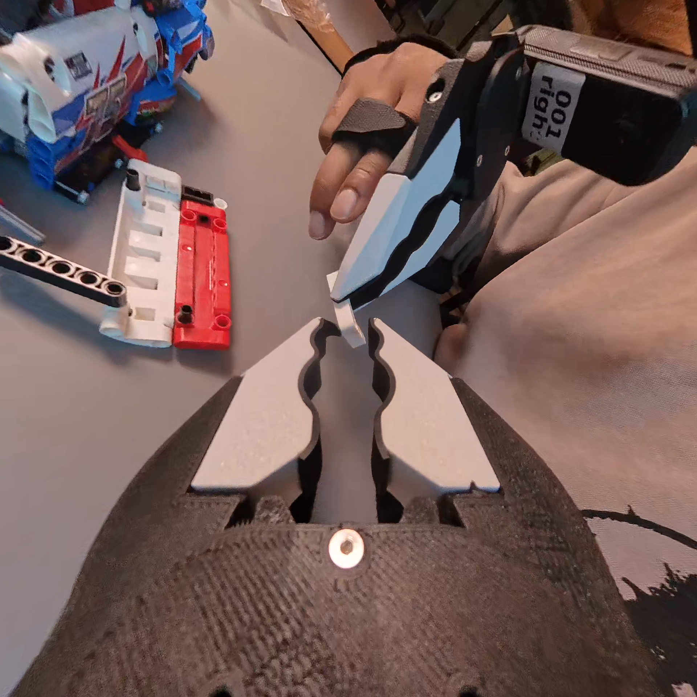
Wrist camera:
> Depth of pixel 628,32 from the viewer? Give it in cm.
Depth: 386.1 centimetres.
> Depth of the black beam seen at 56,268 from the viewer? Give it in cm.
Depth: 10.3 centimetres.
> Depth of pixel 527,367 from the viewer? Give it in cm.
Depth: 24.8 centimetres.
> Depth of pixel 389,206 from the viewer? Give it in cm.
Depth: 13.5 centimetres.
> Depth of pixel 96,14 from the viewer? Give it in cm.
Depth: 12.0 centimetres.
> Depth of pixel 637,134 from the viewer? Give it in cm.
Depth: 13.4 centimetres.
